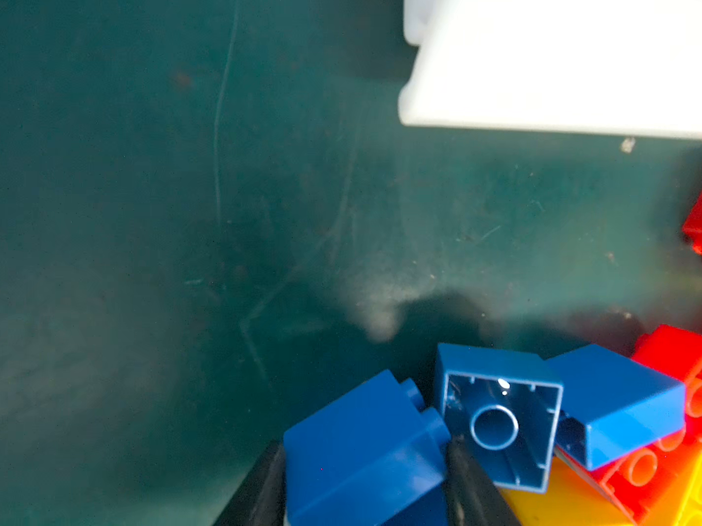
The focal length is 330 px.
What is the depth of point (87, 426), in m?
0.089
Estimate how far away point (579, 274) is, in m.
0.124
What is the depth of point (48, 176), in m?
0.079
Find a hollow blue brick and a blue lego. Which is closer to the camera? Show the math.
Hollow blue brick: pixel (365, 461), depth ≈ 7.9 cm
Blue lego: pixel (624, 404), depth ≈ 10.2 cm
Depths: 7.9 < 10.2
Closer to the camera: hollow blue brick
